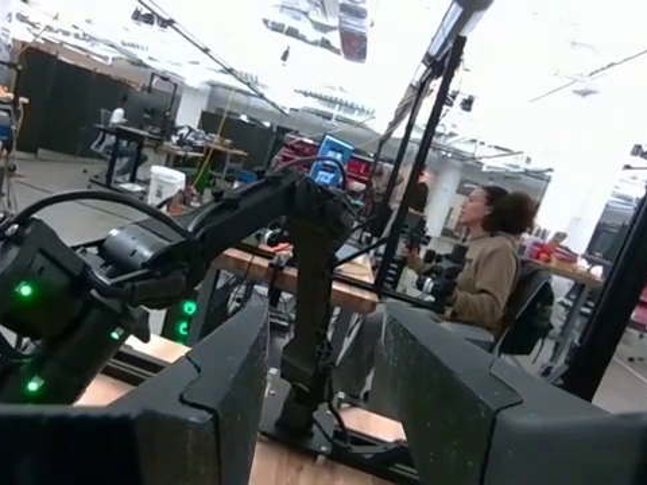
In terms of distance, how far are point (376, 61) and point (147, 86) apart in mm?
2837

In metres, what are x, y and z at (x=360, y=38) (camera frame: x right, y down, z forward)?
(0.413, -2.324, 5.010)

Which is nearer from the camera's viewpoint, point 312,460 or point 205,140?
point 312,460

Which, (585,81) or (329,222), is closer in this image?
(329,222)

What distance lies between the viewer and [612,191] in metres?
4.524

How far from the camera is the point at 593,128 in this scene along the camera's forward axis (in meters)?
4.606

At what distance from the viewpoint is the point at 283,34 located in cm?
510.9

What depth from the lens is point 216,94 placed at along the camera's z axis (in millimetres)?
5370

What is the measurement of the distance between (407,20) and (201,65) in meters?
2.480

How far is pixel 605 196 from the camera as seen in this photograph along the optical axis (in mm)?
4542

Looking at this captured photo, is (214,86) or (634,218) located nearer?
(634,218)

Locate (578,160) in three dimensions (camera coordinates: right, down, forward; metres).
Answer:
(2.631, -0.841, 4.684)

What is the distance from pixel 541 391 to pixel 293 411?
2.227 ft

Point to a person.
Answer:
[492, 271]

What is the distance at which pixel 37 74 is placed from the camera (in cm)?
512.2

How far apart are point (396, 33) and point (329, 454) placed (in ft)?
16.646

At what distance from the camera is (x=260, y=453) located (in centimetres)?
64.7

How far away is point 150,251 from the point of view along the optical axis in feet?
1.134
